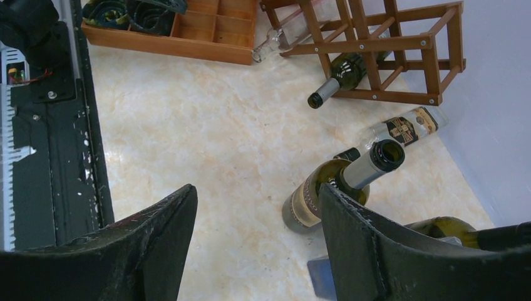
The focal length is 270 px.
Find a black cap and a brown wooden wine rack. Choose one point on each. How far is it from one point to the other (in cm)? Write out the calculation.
Black cap: at (387, 155), depth ≈ 24.4 cm
Brown wooden wine rack: at (367, 44), depth ≈ 47.0 cm
Difference in the image plane ≈ 20.3 cm
Depth difference = 47.0 − 24.4 = 22.6 cm
Total distance = √(difference in the image plane² + depth difference²) = √(20.3² + 22.6²) = 30.4 cm
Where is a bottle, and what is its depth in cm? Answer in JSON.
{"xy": [350, 175], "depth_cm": 28.5}
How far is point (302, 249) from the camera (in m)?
0.479
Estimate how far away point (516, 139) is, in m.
0.508
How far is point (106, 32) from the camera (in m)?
0.540
